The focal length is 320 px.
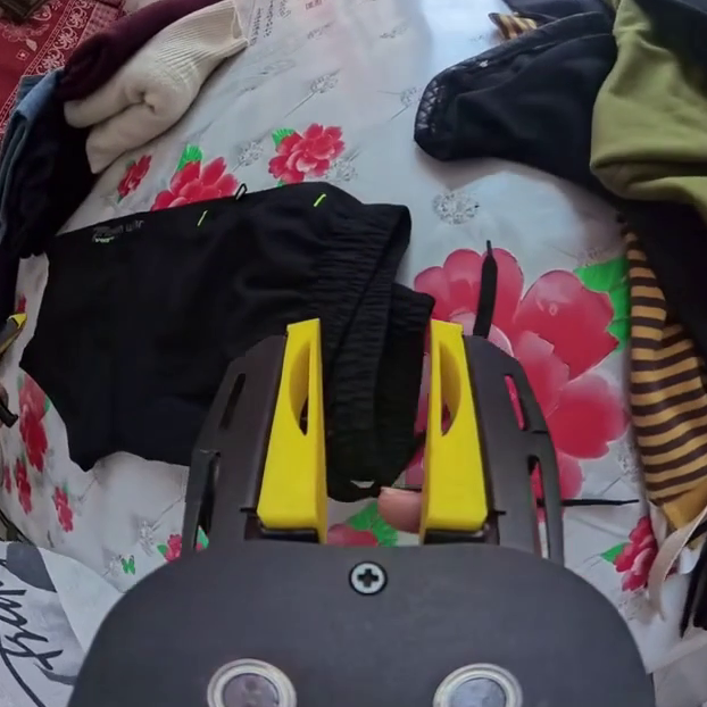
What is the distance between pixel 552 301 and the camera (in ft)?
0.622

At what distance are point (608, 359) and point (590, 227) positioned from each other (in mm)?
95

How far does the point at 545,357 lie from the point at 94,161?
0.679 meters

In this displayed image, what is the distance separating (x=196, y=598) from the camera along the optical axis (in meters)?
0.042

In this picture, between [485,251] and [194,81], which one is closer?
[485,251]

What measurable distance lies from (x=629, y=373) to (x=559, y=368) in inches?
2.05

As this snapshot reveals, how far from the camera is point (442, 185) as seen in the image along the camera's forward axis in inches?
8.77

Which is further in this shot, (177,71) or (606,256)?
(177,71)

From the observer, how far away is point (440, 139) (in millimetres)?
214

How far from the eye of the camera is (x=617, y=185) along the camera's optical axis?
0.457ft

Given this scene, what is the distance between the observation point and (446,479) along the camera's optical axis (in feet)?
0.220

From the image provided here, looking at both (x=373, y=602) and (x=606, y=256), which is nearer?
(x=373, y=602)

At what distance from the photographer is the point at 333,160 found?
0.839 feet

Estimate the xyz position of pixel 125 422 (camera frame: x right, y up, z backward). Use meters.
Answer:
(-0.245, -0.078, -0.292)

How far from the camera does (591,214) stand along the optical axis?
0.601 feet

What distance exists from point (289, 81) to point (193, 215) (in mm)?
198

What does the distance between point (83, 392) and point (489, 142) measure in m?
0.513

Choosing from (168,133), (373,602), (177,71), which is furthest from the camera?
(168,133)

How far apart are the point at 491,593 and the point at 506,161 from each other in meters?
0.270

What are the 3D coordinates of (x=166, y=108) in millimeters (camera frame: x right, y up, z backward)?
(-247, 316, -300)

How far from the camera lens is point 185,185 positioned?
0.316m

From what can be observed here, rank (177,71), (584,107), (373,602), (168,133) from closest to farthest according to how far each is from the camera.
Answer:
(373,602) < (584,107) < (177,71) < (168,133)

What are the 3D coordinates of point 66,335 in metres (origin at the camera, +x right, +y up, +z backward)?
(-0.414, 0.018, -0.351)
